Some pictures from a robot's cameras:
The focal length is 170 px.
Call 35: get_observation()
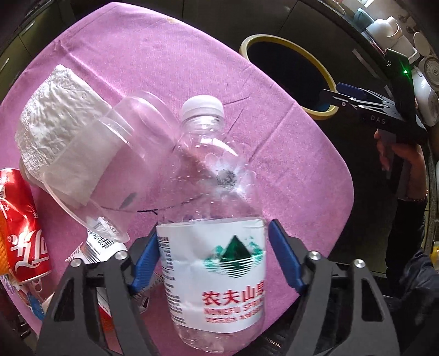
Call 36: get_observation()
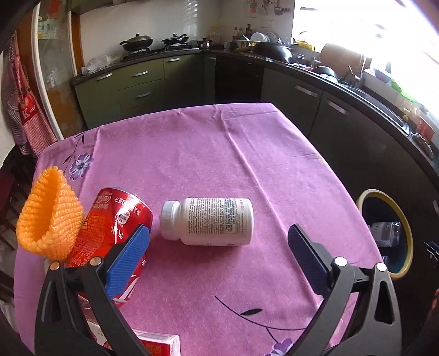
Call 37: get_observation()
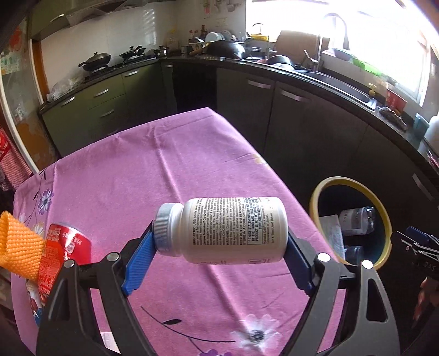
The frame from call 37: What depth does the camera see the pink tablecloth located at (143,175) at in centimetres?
26.4
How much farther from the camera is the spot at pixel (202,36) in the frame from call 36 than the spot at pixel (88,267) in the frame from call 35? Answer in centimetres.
142.9
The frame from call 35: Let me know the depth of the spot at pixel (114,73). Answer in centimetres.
13.9
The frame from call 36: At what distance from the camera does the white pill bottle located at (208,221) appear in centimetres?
13.6
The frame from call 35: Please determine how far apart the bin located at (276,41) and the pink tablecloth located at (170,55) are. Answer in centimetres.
28.4
